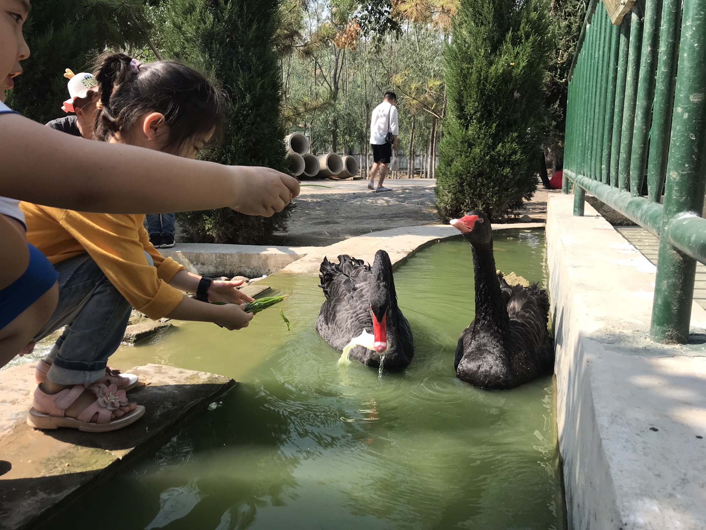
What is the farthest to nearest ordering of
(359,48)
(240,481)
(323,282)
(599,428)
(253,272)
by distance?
(359,48) > (253,272) > (323,282) > (240,481) > (599,428)

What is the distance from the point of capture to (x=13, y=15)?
1104 millimetres

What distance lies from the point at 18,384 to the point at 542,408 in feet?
8.34

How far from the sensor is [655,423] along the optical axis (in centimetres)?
128

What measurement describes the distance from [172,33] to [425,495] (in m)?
6.95

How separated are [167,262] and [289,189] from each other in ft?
4.66

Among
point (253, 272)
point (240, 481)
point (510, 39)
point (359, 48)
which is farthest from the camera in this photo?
point (359, 48)

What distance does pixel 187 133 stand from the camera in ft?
7.02

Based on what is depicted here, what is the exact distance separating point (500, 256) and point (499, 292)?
3.20m

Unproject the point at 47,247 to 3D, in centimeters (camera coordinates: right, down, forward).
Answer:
(-119, -7, 213)

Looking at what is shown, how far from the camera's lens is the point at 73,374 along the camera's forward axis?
85.3 inches

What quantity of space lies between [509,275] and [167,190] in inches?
178

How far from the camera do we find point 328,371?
128 inches

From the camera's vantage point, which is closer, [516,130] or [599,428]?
[599,428]

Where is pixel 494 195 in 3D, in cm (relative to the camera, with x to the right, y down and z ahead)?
(230, -114, 888)

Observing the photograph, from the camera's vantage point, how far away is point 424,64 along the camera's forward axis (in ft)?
79.4

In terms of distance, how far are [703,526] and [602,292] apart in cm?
150

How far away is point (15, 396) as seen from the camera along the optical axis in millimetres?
2432

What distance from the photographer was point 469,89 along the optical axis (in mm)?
8766

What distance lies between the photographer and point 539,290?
12.7 feet

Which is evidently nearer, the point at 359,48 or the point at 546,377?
the point at 546,377

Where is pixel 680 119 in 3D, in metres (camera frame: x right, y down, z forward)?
(0.99, -0.44, 1.64)

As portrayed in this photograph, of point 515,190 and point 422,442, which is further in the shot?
point 515,190
